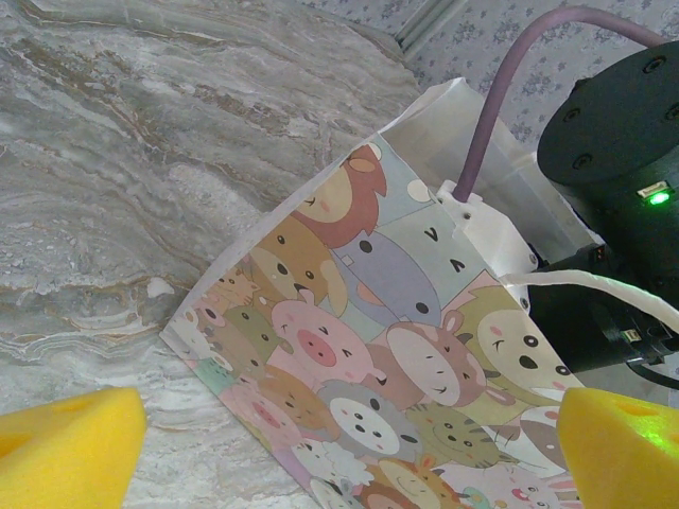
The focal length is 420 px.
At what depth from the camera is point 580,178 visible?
13.2 centimetres

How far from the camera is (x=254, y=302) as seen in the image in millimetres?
235

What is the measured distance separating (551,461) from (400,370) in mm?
76

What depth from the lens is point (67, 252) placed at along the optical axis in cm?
31.4

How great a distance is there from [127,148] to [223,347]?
8.68 inches

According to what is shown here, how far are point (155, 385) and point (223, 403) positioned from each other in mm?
55

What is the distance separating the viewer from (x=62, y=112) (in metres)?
0.355

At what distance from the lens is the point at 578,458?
85 mm

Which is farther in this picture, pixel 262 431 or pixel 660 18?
pixel 660 18

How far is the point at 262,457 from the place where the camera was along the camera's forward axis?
0.343 metres

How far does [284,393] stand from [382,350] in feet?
0.342

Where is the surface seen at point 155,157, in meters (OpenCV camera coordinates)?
(-0.180, -0.093, 0.394)

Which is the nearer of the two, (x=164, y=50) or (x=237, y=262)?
(x=237, y=262)

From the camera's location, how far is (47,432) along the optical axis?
69 millimetres

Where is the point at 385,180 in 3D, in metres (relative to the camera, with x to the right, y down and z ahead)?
(0.015, -0.027, 0.153)

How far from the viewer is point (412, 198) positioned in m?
0.151

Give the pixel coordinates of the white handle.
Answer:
(562, 278)

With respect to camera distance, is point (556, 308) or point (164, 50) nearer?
point (556, 308)
